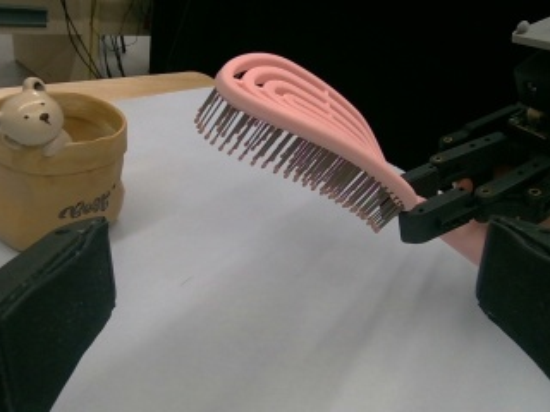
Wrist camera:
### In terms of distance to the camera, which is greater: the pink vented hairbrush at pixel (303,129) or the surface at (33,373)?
The pink vented hairbrush at pixel (303,129), I'd say.

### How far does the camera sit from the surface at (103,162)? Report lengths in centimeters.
Depth: 21.5 centimeters.

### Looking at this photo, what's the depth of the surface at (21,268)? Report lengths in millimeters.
I'd estimate 63 millimeters.

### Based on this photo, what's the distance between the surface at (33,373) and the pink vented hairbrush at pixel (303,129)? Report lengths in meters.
Straight line: 0.135 meters.

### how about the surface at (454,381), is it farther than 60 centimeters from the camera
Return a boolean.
False

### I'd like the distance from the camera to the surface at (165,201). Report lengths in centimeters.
Depth: 30.5 centimeters.

